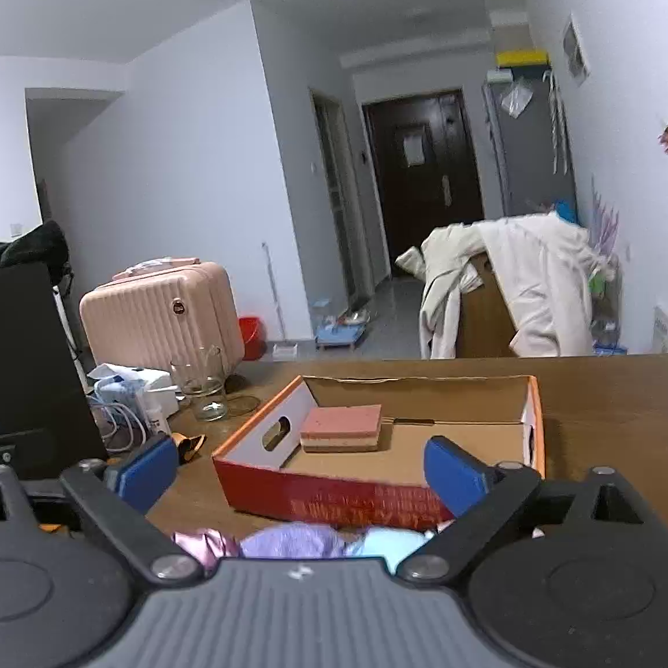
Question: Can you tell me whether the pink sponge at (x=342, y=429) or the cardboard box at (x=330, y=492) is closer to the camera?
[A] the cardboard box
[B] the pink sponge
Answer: [A] the cardboard box

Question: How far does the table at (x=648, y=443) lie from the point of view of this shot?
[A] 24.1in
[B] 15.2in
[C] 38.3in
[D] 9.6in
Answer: [B] 15.2in

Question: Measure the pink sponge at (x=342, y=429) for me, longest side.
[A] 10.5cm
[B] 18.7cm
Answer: [A] 10.5cm

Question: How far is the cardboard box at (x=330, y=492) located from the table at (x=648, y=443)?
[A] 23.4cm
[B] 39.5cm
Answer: [B] 39.5cm

